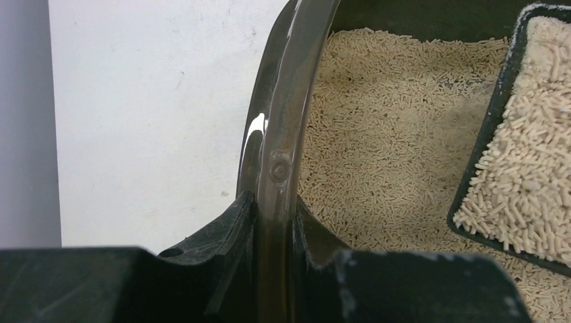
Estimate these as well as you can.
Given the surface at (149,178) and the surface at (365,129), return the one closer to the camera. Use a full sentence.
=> Between the surface at (149,178) and the surface at (365,129), the lens is nearest to the surface at (365,129).
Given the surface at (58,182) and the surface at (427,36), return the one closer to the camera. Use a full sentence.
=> Between the surface at (58,182) and the surface at (427,36), the lens is nearest to the surface at (427,36).
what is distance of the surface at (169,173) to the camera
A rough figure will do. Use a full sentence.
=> Looking through the camera, the surface at (169,173) is about 34 cm away.
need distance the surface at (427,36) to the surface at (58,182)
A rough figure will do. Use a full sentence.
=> Measured point to point, the surface at (427,36) and the surface at (58,182) are 44 cm apart.
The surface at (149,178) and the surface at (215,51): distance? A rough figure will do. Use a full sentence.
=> Between the surface at (149,178) and the surface at (215,51), the distance is 17 cm.
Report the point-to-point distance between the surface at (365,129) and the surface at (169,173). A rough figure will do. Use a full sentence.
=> In the real scene, the surface at (365,129) and the surface at (169,173) are separated by 23 cm, point to point.
